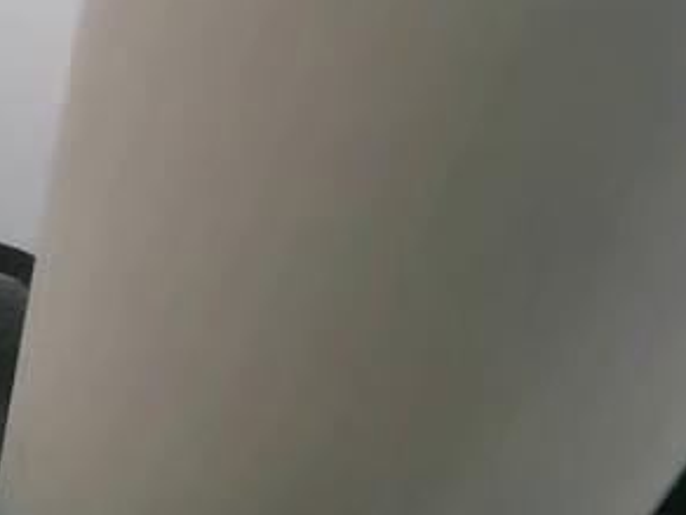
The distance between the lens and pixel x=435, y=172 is 5 cm.
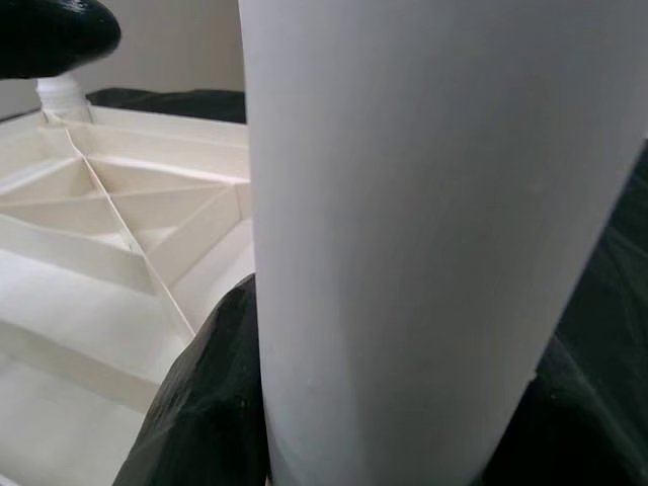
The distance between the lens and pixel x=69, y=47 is 11 cm.
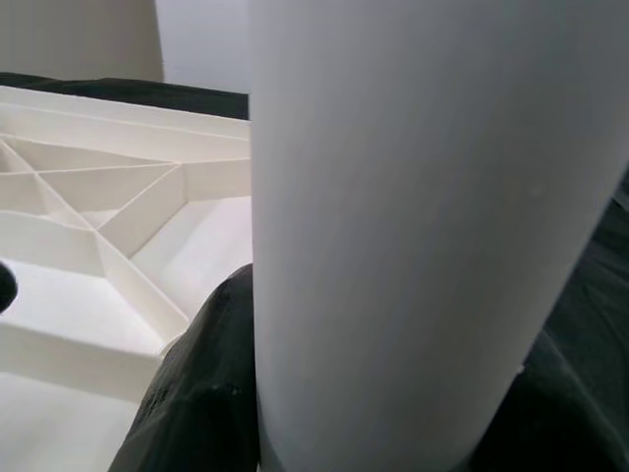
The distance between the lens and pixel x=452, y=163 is 4 cm.
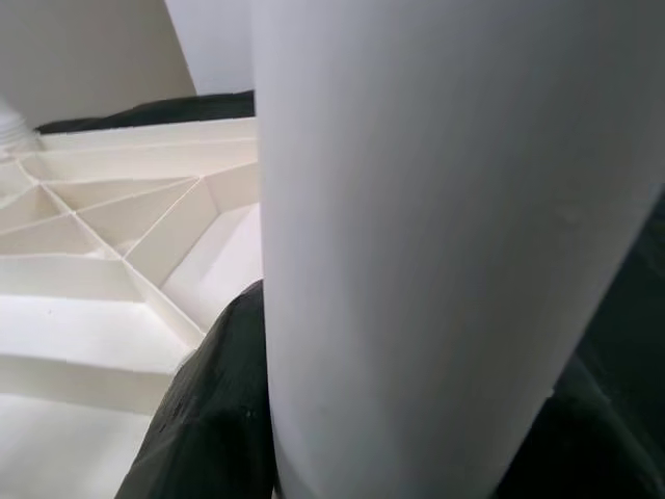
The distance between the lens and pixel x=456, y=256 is 5 cm.
